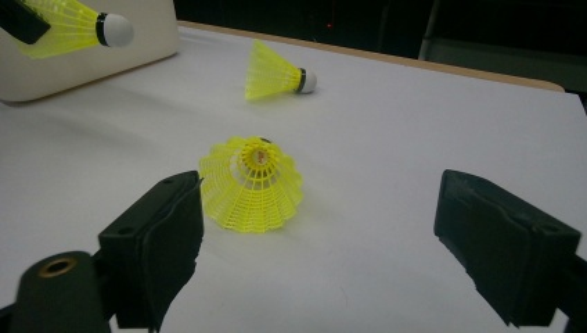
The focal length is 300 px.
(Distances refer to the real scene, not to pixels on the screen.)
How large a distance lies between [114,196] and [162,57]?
0.300 m

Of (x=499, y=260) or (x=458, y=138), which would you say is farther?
(x=458, y=138)

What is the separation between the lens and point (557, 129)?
294 millimetres

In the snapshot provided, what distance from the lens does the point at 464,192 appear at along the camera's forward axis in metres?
0.084

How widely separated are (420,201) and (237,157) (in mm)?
134

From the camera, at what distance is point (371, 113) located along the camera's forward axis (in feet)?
1.046

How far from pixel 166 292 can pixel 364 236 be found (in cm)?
14.3

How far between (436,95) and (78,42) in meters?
0.366

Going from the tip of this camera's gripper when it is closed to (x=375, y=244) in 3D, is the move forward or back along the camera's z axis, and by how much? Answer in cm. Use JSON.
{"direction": "forward", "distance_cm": 7.2}

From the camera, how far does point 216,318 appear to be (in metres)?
0.149

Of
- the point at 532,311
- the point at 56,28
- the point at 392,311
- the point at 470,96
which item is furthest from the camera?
the point at 470,96

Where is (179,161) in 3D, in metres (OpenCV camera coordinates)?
(-0.095, -0.004, 0.251)

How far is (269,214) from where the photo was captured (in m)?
0.198

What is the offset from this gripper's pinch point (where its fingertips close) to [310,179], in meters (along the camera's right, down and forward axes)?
(0.005, 0.004, 0.121)

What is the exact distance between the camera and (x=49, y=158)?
0.253m

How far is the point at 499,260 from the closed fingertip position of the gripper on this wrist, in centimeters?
6.0

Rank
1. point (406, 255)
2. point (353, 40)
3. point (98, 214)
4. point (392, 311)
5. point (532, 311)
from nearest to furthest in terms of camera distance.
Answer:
1. point (532, 311)
2. point (392, 311)
3. point (406, 255)
4. point (98, 214)
5. point (353, 40)

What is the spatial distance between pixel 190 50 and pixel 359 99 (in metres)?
0.300

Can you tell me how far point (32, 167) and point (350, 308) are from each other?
0.269 meters

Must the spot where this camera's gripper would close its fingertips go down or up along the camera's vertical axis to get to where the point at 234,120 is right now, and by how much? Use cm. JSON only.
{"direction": "up", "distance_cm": 5.3}

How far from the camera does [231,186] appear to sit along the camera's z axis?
0.684 feet

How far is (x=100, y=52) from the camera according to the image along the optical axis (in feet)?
1.208

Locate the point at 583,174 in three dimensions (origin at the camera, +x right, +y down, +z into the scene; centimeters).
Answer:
(23.2, 0.6, 23.9)

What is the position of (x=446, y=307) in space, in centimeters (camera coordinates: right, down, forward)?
(7.9, 7.2, 15.4)

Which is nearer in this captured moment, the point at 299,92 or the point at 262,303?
the point at 262,303

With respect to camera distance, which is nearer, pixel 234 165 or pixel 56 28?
pixel 234 165

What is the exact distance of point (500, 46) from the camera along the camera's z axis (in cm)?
134.0
